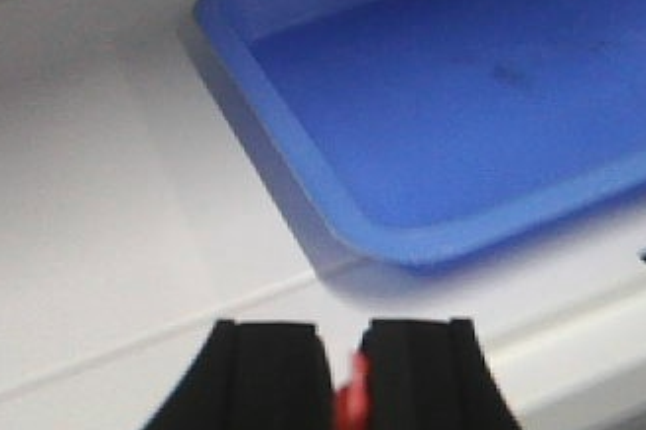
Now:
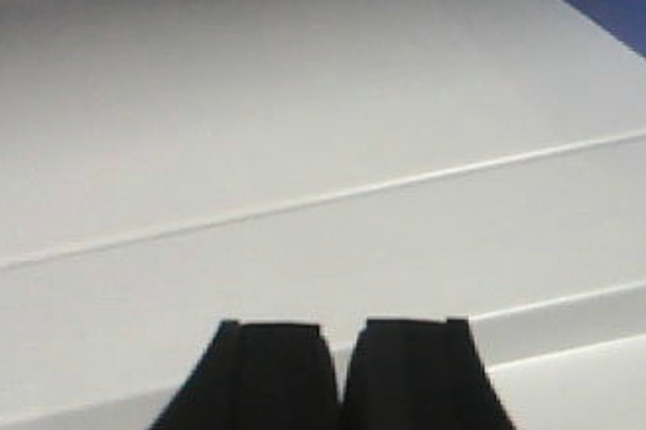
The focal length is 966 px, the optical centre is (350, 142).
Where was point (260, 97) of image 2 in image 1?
[17, 260]
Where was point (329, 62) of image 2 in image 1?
[66, 217]
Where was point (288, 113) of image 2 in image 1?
[37, 278]
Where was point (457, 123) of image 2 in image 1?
[148, 285]
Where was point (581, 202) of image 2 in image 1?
hidden
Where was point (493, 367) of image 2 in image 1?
out of view
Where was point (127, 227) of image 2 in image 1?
out of view
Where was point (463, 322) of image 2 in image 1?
on the gripper
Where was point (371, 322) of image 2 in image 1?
on the gripper
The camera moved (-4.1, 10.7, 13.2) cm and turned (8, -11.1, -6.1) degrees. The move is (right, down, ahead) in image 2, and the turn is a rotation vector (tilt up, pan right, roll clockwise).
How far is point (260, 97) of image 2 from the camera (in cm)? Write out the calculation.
Same point in image 1: (17, 260)
Lens distortion: small
Corrected for the turn = (17, 260) rotated by (-8, 11.1, 6.1) degrees = (193, 365)
Parallax in y = 365 - 97 = 268 px
Pixels from centre = 365 - 142 = 223 px
Depth = (focal length · move down - pixels from centre · move ahead) / parallax = (966 · 10.7 - 223 · 13.2) / 268 = (10336.2 - 2943.6) / 268 = 7392.6 / 268 = 27.6 cm
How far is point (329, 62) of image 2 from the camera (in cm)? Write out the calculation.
Same point in image 1: (66, 217)
Lens distortion: small
Corrected for the turn = (66, 217) rotated by (-8, 11.1, 6.1) degrees = (244, 329)
Parallax in y = 329 - 62 = 267 px
Pixels from centre = 329 - 142 = 187 px
Depth = (focal length · move down - pixels from centre · move ahead) / parallax = (966 · 10.7 - 187 · 13.2) / 267 = (10336.2 - 2468.4) / 267 = 7867.8 / 267 = 29.5 cm
